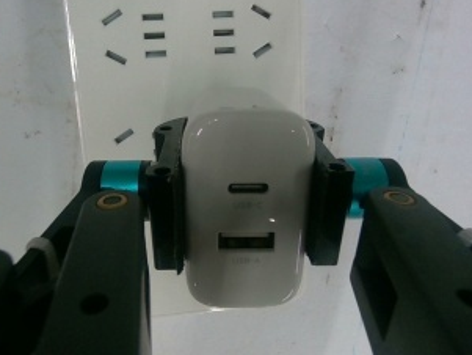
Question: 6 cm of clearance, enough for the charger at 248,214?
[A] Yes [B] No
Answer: [A]

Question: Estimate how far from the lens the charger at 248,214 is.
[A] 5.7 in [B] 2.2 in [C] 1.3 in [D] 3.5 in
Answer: [D]

